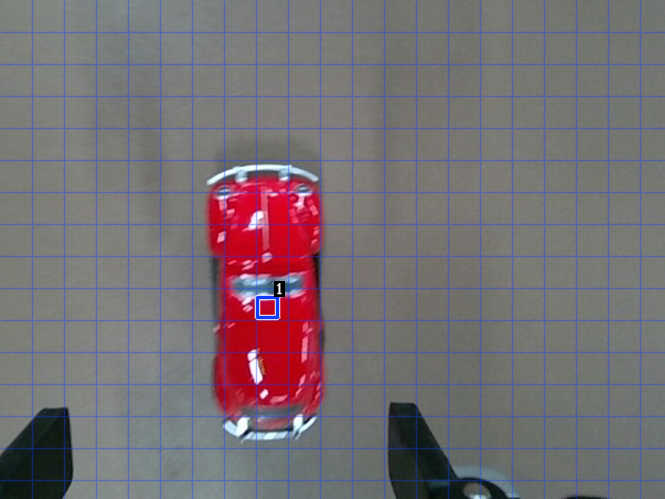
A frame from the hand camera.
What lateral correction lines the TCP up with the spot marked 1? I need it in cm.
right 1.0
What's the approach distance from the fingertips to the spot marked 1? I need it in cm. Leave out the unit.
3.9
